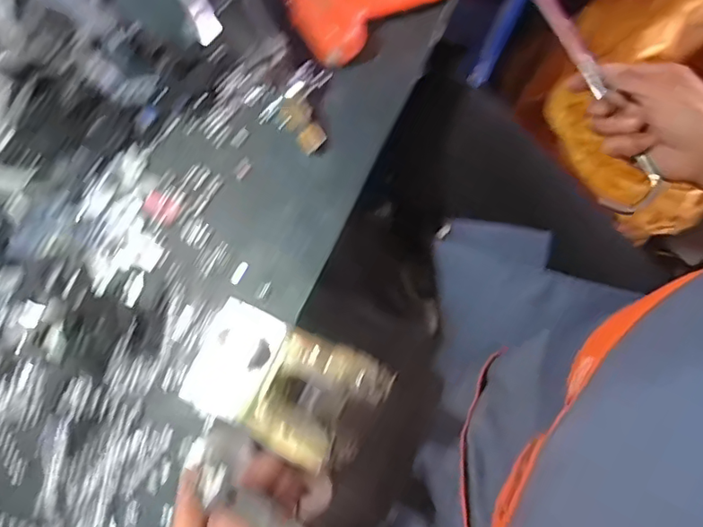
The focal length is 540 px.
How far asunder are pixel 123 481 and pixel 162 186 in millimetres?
234

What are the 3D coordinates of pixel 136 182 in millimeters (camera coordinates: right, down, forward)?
(-184, -70, 463)

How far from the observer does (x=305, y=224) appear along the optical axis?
455mm

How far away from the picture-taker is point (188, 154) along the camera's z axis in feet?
1.537

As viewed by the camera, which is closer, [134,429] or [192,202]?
[134,429]

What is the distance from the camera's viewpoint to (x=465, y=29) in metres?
0.914

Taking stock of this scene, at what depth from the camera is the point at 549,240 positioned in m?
0.505

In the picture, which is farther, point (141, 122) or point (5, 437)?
point (141, 122)

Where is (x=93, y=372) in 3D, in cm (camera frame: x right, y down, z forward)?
(-19.5, 8.3, 40.9)

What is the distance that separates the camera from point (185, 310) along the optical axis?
0.421m

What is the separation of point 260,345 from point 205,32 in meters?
0.256

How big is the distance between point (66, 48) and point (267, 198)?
0.226 meters

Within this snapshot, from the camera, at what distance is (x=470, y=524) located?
418mm

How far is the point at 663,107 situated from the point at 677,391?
10.14 inches

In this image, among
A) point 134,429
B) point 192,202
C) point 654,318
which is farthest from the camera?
point 192,202

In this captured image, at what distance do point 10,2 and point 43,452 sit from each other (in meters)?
0.359

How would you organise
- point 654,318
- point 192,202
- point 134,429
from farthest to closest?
point 192,202
point 134,429
point 654,318

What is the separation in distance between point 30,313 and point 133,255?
0.292 ft

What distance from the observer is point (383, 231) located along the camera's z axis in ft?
2.971

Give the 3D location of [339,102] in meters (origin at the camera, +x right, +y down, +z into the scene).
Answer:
(-0.010, -0.136, 0.455)

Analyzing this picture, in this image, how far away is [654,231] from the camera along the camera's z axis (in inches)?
27.88

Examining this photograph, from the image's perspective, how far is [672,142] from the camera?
1.376 ft

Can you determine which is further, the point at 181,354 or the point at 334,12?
the point at 334,12
